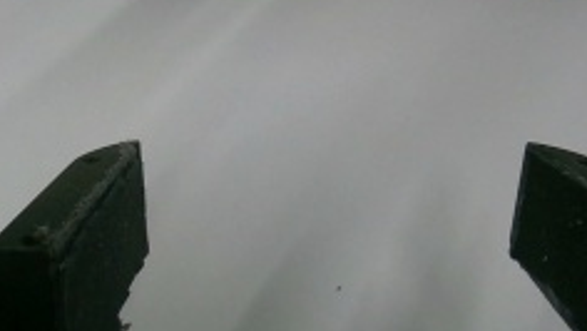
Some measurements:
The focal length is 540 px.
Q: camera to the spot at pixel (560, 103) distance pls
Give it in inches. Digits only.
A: 6.9
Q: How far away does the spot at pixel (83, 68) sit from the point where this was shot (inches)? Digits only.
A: 7.2
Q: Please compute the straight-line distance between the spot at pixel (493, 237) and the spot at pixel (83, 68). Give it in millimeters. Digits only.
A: 142
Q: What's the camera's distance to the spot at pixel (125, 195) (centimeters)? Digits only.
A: 8.3
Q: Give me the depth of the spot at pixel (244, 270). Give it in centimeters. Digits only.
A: 14.0
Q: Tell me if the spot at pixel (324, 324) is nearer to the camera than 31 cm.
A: Yes
